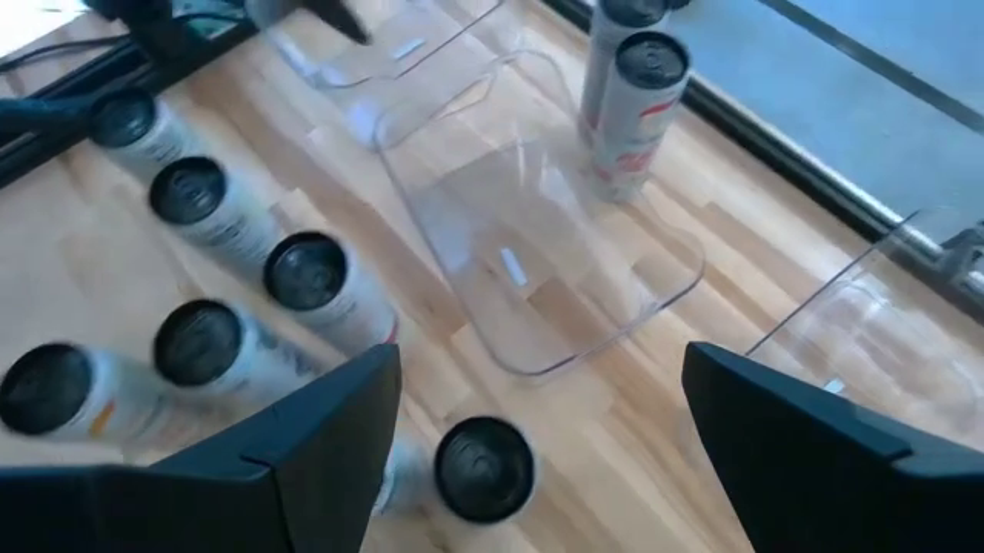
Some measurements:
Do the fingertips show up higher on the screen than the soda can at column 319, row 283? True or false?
False.
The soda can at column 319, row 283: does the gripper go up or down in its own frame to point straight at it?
Down.
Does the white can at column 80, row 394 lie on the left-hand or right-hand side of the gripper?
Left.
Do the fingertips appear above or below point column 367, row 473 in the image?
Above.
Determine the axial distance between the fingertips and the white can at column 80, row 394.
Roughly 14.3 cm.
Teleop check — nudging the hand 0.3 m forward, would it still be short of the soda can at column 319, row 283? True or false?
False.
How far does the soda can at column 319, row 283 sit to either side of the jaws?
Left by 12.2 cm.
